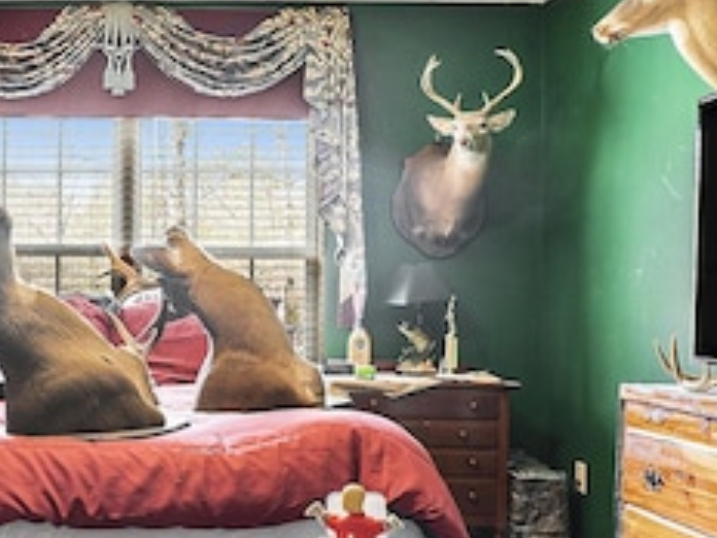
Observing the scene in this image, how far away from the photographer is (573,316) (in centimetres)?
510

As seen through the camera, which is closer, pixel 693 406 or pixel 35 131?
pixel 693 406

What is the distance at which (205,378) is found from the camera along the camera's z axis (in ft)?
10.2

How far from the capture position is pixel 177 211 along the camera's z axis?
5232 millimetres

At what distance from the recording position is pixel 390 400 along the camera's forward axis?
4723 millimetres

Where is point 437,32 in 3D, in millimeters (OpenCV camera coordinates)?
(358, -1180, 5421)

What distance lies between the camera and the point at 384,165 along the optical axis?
17.7ft

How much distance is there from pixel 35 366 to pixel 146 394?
0.31 m

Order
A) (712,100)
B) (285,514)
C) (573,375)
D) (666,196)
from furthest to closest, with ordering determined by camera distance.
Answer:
(573,375) → (666,196) → (712,100) → (285,514)

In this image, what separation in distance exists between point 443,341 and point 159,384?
1719mm

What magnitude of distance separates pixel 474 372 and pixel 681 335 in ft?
4.10

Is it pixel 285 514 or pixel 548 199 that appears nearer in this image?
pixel 285 514

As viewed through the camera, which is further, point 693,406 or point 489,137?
point 489,137

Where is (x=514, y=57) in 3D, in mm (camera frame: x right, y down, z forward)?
(726, -1038, 5413)

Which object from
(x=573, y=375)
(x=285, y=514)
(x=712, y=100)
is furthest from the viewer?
(x=573, y=375)

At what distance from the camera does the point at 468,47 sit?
5456mm

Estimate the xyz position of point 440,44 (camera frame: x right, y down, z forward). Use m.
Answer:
(0.37, -1.12, 5.43)

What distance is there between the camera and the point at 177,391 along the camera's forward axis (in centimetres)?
368

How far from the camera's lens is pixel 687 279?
403cm

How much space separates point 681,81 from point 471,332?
1.75 meters

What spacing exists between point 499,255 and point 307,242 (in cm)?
96

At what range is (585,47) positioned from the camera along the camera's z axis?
5010mm

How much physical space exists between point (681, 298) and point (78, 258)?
2777mm
